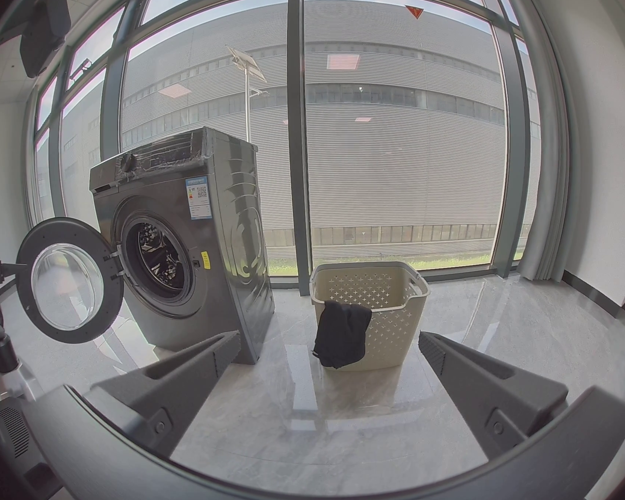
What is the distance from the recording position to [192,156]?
1.329 feet

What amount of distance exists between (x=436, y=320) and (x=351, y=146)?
1.017 metres

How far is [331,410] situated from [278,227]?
0.936 m

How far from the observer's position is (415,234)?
1.106 meters

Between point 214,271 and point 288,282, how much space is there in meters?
0.737

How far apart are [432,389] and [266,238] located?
111.2 centimetres

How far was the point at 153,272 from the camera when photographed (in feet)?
2.203

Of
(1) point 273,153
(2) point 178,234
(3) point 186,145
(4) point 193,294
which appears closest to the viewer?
(3) point 186,145

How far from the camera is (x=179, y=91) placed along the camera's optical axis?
84.8 centimetres

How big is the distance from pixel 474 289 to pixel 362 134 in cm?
120.7

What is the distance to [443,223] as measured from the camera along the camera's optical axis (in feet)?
3.503

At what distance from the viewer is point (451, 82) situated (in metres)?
0.709

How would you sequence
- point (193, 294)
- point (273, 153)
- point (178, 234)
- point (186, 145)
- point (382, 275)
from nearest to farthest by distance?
point (186, 145) → point (178, 234) → point (193, 294) → point (382, 275) → point (273, 153)

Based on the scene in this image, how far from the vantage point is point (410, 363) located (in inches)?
25.62

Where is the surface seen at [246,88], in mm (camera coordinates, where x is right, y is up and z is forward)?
(-388, 900, 840)

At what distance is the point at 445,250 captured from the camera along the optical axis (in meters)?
1.141

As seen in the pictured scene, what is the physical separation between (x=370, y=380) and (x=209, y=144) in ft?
2.982

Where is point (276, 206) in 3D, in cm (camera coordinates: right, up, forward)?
(-20.8, 24.8, 108.9)

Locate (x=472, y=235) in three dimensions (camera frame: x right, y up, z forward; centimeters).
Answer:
(112.4, 8.3, 108.8)

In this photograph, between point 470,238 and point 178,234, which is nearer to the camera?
point 178,234

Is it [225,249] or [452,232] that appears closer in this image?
[225,249]

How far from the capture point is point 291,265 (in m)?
1.227

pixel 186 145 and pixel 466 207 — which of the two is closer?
pixel 186 145
